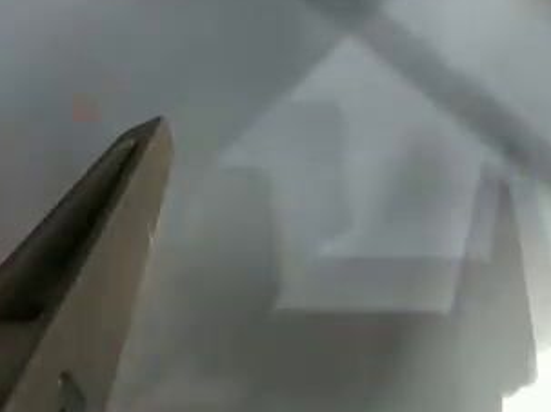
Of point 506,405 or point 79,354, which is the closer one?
point 79,354

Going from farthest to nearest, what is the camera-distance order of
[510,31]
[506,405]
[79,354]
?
[510,31]
[506,405]
[79,354]

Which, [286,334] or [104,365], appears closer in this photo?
[104,365]

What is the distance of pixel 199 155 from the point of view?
0.204 metres

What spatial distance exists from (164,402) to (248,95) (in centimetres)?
10.0

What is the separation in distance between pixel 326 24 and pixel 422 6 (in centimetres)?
3.6

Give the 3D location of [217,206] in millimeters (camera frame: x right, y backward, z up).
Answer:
(-18, -197, 0)

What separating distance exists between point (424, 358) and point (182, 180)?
0.310 ft

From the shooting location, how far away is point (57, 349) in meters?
0.083

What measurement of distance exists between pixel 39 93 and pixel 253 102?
0.075 meters

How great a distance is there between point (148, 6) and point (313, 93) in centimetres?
7.2

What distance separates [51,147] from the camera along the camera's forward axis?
0.696 feet

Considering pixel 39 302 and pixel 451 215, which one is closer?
pixel 39 302

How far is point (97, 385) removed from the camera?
0.094m

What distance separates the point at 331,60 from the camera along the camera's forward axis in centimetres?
20.8

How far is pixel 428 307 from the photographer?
0.177 meters

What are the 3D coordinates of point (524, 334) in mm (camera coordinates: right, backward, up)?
(73, -170, -38)

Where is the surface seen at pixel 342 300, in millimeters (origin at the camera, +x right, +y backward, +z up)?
(21, -181, -29)

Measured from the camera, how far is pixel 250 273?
0.188 m

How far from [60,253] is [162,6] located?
15.3 cm

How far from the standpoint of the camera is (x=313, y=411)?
0.173 m

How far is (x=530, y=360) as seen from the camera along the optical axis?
16.7cm

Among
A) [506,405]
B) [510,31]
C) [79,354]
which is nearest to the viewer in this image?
[79,354]
